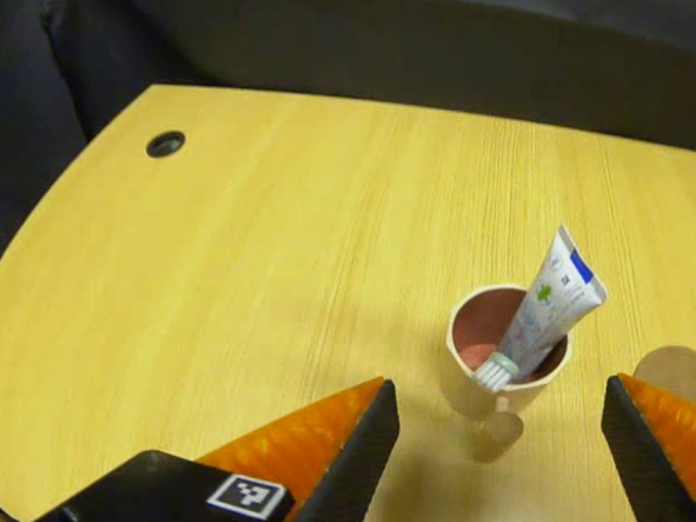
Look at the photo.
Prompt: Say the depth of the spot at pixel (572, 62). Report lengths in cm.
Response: roughly 37.9 cm

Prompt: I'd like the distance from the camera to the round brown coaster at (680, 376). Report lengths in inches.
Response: roughly 10.9 in

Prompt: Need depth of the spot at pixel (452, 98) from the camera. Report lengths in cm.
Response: roughly 47.5 cm

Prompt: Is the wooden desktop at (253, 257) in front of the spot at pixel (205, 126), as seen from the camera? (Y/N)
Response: Y

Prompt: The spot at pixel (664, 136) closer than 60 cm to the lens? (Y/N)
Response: Y

